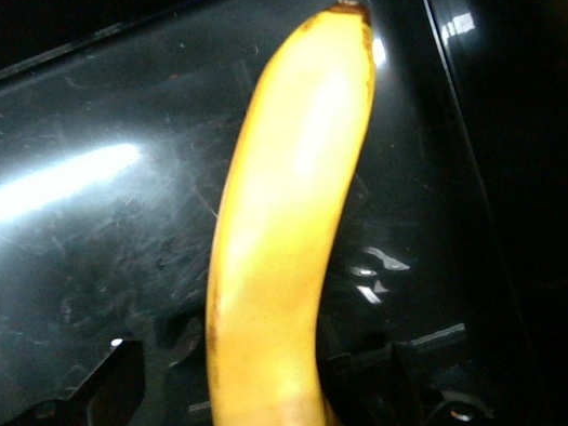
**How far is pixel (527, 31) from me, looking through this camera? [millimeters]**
109

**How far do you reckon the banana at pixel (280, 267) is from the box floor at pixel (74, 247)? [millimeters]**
87

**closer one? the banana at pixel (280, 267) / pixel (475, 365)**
banana at pixel (280, 267)

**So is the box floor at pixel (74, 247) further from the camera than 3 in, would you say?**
yes

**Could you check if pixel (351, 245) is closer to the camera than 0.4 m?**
yes

